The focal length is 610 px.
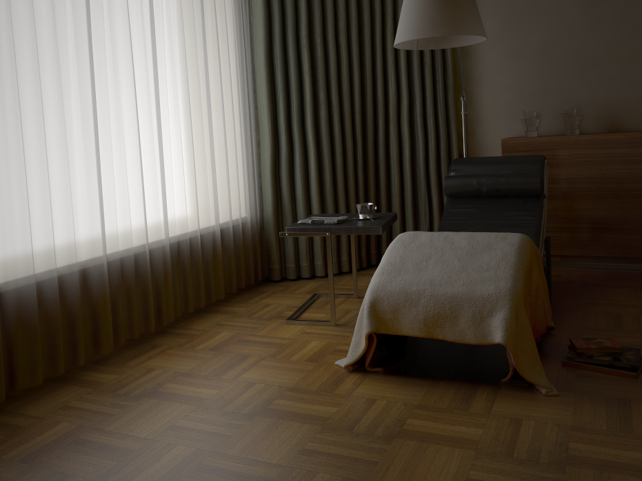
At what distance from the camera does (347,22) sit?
4166mm

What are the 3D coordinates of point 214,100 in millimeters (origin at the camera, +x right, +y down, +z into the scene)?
(-650, -853, 3666)

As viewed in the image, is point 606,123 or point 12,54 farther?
point 606,123

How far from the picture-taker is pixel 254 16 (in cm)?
394

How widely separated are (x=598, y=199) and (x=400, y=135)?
1.43 meters

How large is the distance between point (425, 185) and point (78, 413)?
2.90m

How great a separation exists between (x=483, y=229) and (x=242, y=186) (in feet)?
5.08

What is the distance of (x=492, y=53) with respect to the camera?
4.52 meters

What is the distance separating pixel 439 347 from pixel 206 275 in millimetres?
1493

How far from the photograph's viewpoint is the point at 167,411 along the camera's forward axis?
2.35 meters

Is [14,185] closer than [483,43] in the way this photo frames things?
Yes

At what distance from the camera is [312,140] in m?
4.12

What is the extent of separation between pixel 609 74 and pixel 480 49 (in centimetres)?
94

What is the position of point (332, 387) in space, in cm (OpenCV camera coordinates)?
(4, 58, 247)

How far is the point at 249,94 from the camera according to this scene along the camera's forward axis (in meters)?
3.97

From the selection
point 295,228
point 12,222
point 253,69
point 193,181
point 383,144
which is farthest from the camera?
point 383,144

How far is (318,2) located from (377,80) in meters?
0.70

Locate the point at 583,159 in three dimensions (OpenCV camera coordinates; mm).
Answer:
(1743, -537, 3994)

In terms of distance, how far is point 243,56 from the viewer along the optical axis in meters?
3.91

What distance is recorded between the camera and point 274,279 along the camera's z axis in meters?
4.22

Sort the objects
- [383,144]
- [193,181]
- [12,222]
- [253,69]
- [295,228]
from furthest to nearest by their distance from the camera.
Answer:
[383,144]
[253,69]
[193,181]
[295,228]
[12,222]

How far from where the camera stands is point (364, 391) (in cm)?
242

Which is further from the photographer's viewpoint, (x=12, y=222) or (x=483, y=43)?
(x=483, y=43)
